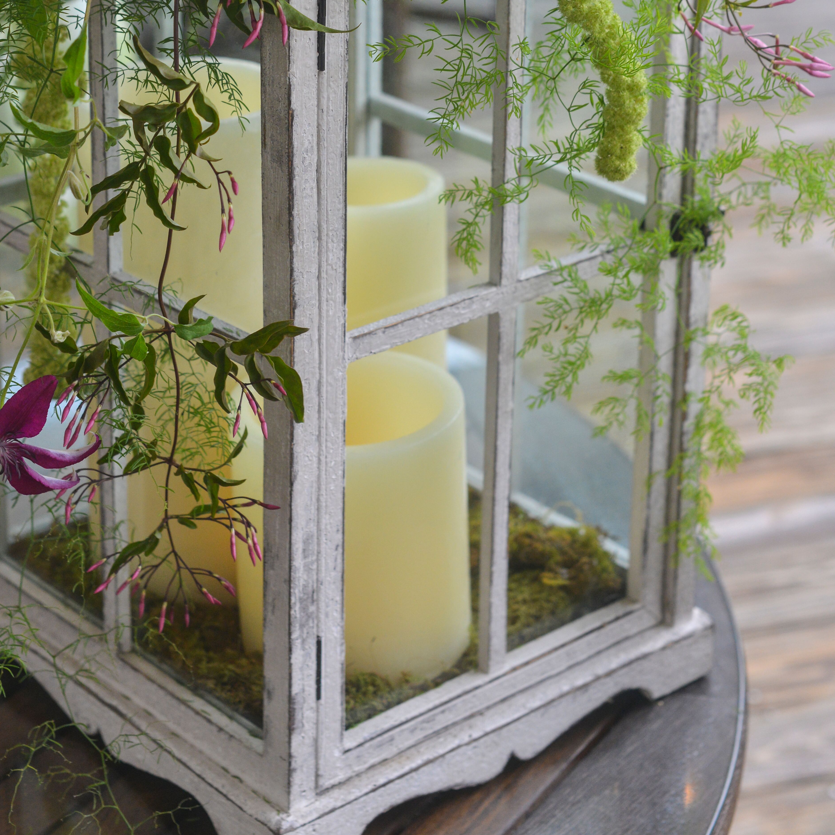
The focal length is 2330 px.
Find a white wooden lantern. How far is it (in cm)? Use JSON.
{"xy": [414, 416], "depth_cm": 126.2}
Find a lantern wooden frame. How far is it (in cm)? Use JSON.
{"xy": [305, 284], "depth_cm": 108.2}
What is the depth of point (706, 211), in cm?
123.3
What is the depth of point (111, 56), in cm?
112.9
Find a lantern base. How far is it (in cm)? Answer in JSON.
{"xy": [363, 782], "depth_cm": 115.9}
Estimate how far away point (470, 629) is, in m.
1.247
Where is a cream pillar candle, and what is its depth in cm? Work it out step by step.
Location: (392, 522)
Edges: (383, 677), (402, 355)
Size in pixels = √((402 - 383)² + (677 - 355)²) = 323 px
Physical size ≈ 16.7 cm
Distance = focal length × physical size / size in pixels = 2330 × 16.7 / 323 = 120.5 cm
